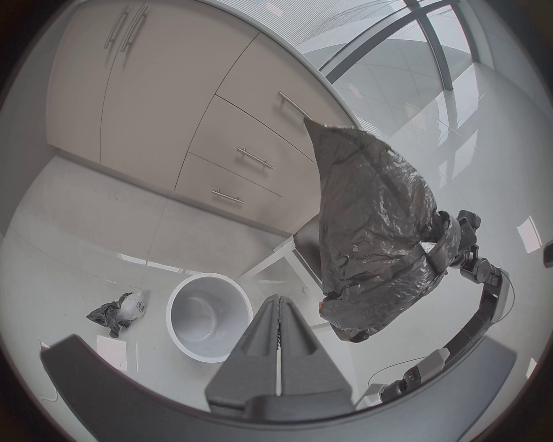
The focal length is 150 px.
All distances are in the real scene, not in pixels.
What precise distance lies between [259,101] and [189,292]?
0.665 metres

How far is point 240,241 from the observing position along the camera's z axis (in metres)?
0.832

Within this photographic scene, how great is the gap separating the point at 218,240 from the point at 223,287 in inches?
14.22

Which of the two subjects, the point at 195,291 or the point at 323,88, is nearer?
the point at 323,88

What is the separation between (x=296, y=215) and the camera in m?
0.862

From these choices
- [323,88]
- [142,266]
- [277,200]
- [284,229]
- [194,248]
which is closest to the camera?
[323,88]

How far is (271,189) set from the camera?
26.54 inches

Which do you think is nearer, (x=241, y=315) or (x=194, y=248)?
(x=241, y=315)

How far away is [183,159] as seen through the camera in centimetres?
47.8

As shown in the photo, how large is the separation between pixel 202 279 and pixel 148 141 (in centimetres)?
51.0

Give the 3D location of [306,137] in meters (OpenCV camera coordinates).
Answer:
(0.108, -0.307, 0.493)

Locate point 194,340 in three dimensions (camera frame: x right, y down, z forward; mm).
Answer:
(-295, 429, 403)

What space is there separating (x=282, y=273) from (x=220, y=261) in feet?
1.323

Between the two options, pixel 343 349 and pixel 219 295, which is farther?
pixel 343 349

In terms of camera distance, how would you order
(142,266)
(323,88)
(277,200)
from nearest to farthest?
(323,88), (142,266), (277,200)

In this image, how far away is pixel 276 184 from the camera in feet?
2.132

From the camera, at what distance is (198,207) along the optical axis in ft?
2.503

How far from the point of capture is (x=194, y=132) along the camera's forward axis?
0.410 m

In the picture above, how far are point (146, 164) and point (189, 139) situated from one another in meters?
0.224

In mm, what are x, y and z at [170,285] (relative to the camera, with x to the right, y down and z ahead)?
(-408, 249, 470)

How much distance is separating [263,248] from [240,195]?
39.0 centimetres

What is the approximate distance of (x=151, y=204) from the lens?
57.9cm

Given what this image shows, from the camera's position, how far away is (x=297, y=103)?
0.390 m
